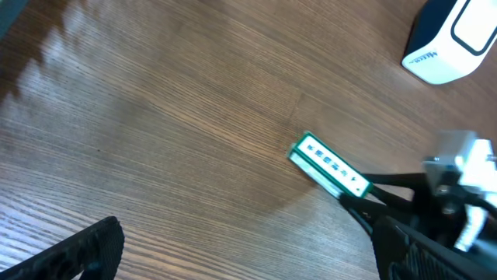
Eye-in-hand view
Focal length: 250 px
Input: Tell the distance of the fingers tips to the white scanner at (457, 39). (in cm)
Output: 40.0
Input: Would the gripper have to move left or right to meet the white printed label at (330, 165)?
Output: right
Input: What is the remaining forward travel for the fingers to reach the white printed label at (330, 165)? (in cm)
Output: 16.9
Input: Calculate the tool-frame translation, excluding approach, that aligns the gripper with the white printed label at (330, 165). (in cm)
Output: right 9.0 and down 7.6
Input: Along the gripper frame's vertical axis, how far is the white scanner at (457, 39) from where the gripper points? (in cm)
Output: up 4.7
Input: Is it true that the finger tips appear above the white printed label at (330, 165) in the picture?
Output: no
